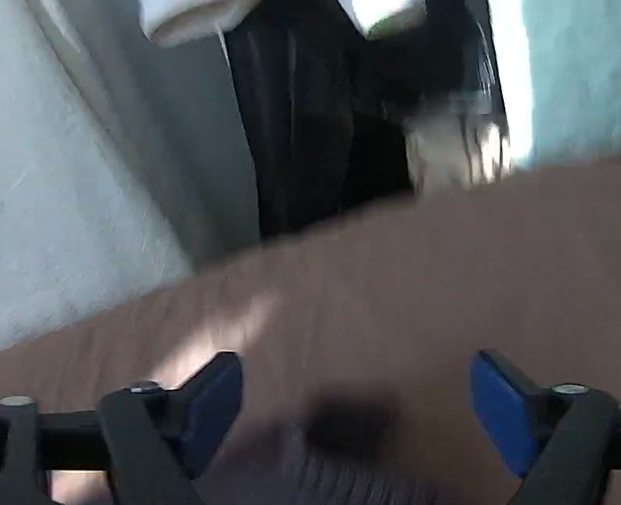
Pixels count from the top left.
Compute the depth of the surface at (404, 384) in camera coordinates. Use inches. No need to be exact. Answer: I'd estimate 13 in.
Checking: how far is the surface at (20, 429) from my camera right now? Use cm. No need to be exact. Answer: About 8 cm.
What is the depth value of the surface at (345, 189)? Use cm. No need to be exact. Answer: 81 cm, roughly.
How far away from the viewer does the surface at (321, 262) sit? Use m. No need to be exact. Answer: Roughly 0.48 m from the viewpoint.
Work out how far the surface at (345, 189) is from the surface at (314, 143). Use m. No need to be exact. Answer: ~0.09 m
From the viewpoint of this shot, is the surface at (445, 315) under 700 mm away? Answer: yes
